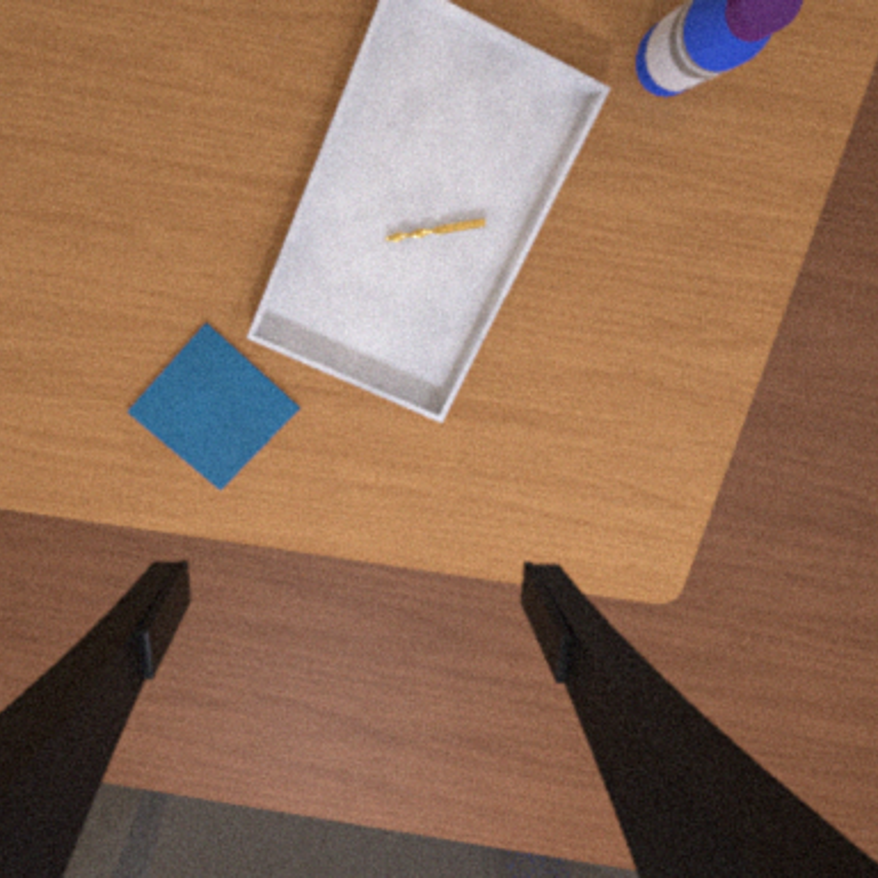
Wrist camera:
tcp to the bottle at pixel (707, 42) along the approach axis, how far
223 mm
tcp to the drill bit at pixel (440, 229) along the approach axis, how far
285 mm
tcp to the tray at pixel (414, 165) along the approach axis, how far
288 mm
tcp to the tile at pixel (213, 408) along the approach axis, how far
284 mm
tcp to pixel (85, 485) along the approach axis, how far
285 mm
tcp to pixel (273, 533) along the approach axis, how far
289 mm
